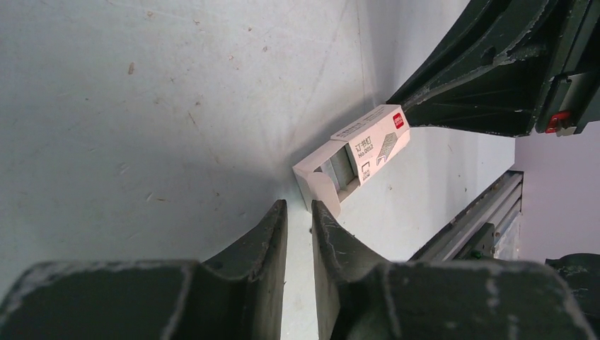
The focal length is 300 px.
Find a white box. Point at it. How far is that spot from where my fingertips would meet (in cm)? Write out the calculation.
Where the fingertips would meet: pixel (298, 207), depth ≈ 14.9 cm
White box: pixel (376, 136), depth ≈ 17.3 cm
Forward = object depth − fingertip depth = 17.3 − 14.9 = 2.4 cm
Right of the fingertips ≈ 4.4 cm
Down from the fingertips ≈ -3.7 cm
Total distance = √(forward² + right² + down²) = √(2.4² + 4.4² + (-3.7)²) = 6.2 cm
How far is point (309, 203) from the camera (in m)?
0.156
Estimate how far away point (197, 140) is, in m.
0.120
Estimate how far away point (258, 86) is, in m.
0.138
